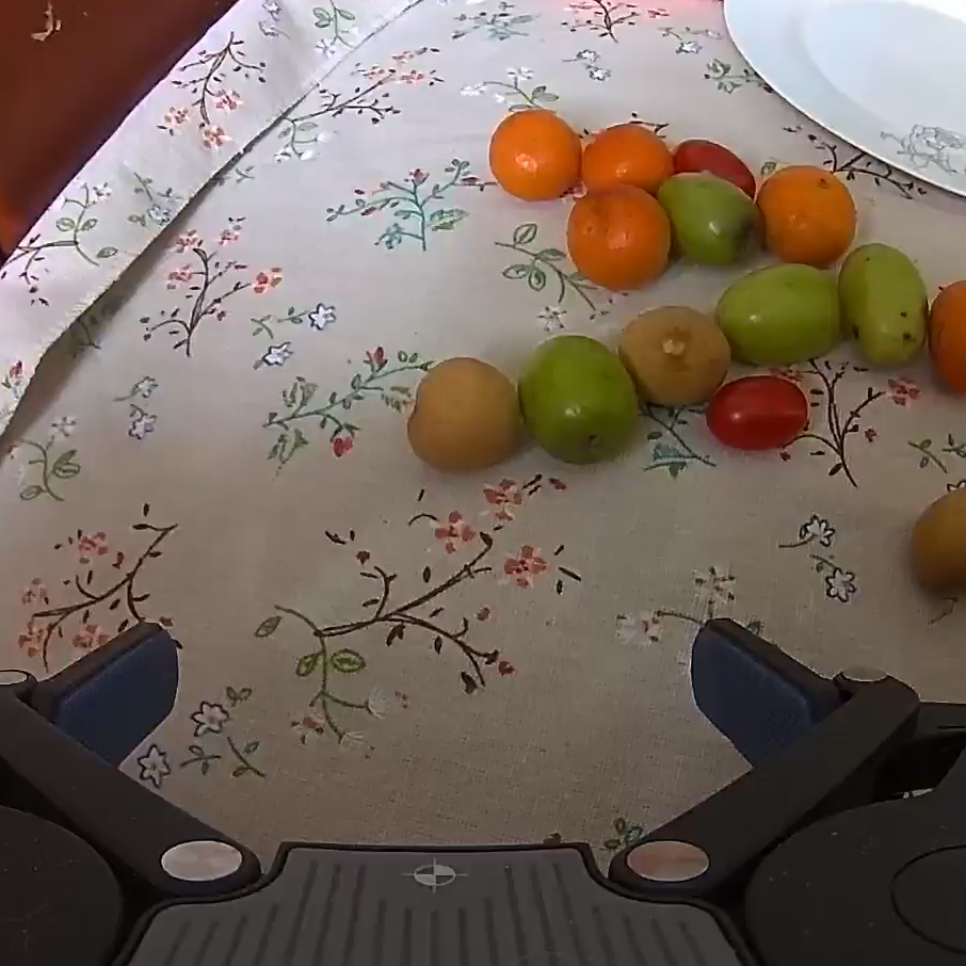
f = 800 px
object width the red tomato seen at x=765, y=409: 19 mm.
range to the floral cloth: 235 mm.
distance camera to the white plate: 276 mm.
